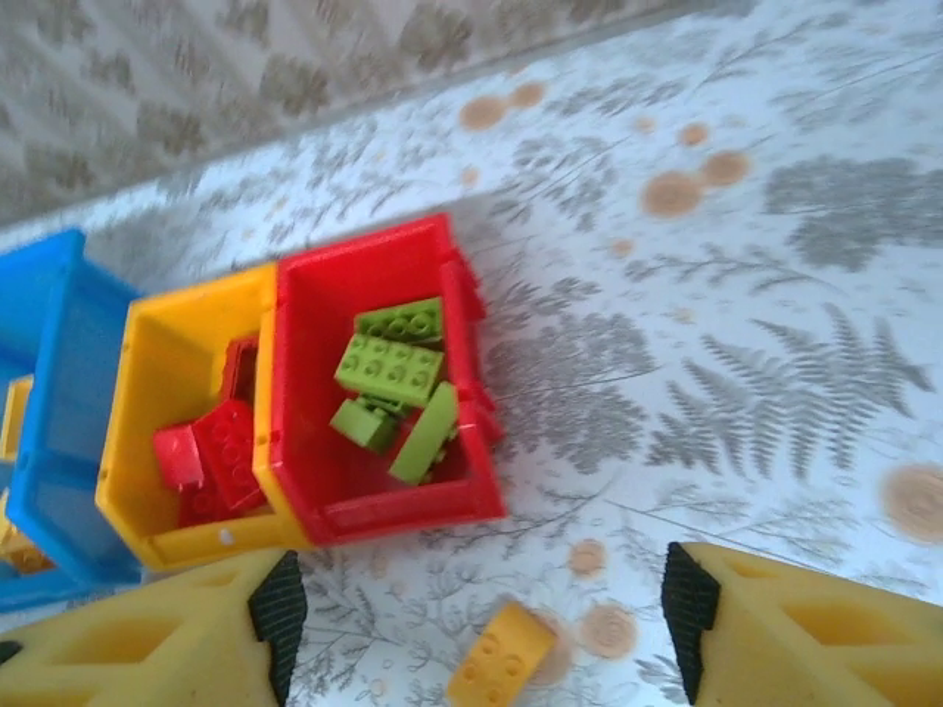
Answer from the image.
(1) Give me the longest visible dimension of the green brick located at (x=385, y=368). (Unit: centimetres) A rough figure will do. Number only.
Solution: 6
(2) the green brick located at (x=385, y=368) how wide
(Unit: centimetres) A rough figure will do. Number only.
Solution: 4
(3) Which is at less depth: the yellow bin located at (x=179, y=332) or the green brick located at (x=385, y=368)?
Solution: green brick
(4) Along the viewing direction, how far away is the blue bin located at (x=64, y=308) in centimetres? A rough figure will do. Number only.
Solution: 37
